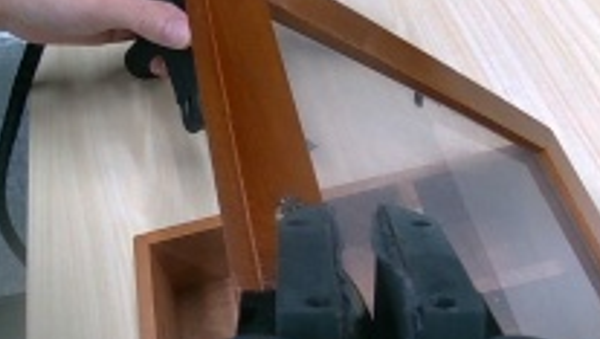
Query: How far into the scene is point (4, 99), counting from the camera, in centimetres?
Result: 140.2 cm
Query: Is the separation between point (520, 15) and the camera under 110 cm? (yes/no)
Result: Yes
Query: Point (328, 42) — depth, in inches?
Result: 9.4 in
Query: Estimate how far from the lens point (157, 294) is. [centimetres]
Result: 26.8 cm
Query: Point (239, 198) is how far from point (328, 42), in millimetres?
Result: 117 mm
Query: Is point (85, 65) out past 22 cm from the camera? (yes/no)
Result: Yes
